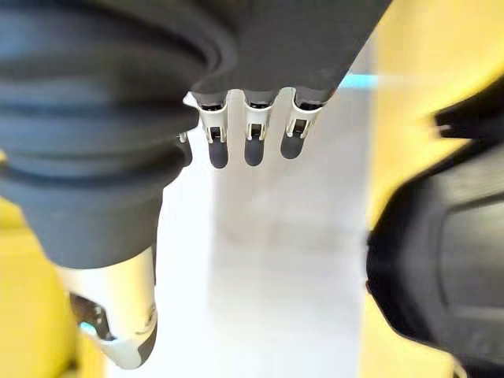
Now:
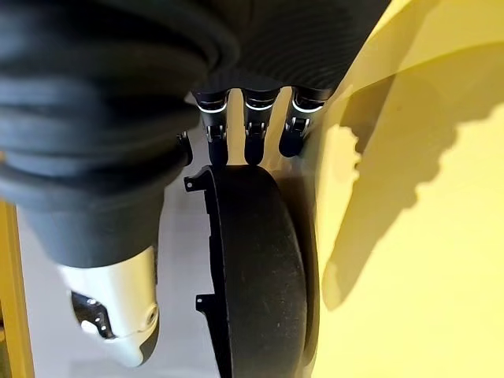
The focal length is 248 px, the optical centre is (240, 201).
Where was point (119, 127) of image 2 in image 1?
on the gripper
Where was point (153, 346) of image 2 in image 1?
on the gripper
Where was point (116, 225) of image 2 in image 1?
on the gripper
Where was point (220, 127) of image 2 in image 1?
on the gripper
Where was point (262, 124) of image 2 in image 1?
on the gripper
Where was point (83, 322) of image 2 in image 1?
on the gripper
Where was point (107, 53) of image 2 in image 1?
on the gripper
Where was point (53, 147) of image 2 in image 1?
on the gripper
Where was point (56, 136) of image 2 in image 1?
on the gripper
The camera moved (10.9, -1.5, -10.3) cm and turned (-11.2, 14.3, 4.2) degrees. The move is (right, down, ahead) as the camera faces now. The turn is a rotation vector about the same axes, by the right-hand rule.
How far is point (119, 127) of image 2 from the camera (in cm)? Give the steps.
In image 1: it moves with the camera, so can't triangulate
Estimated depth ≈ 4.8 cm
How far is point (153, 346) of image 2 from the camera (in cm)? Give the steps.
In image 1: it moves with the camera, so can't triangulate
Estimated depth ≈ 10.4 cm
